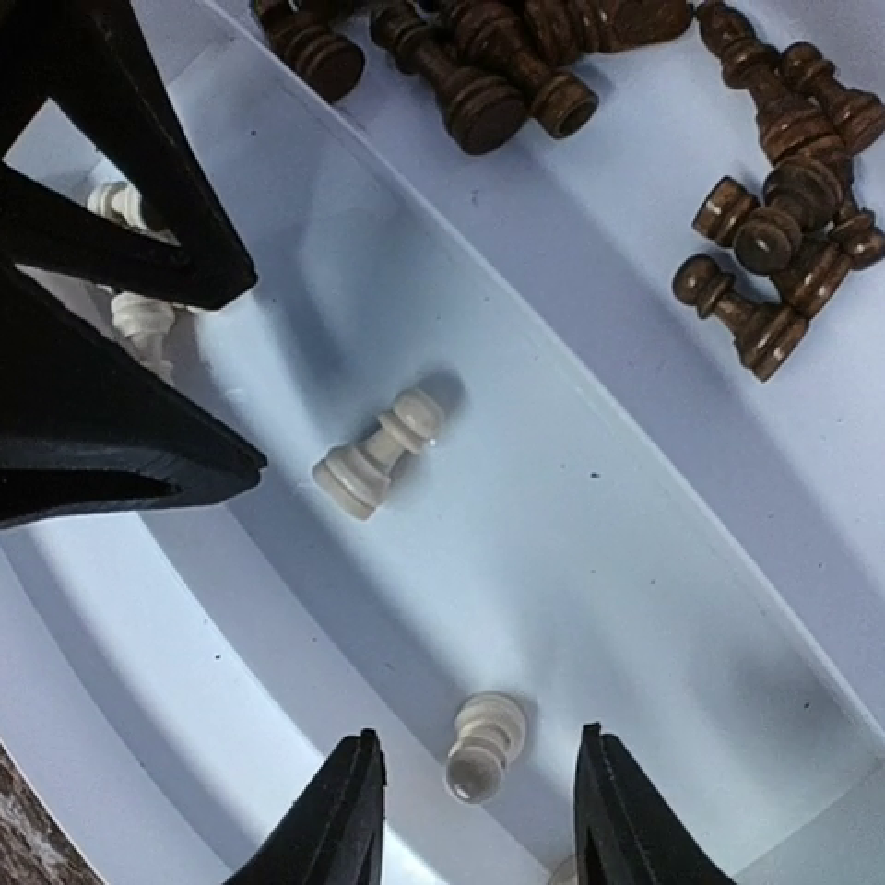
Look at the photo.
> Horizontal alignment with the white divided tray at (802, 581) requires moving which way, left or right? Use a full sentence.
To reach the white divided tray at (802, 581), the hand has to go right.
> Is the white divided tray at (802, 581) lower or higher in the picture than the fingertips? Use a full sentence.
The white divided tray at (802, 581) is higher in the picture.
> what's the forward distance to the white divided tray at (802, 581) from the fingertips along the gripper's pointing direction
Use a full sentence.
The approach depth from the fingertips to the white divided tray at (802, 581) is about 3.3 centimeters.
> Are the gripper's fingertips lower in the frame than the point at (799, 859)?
No.
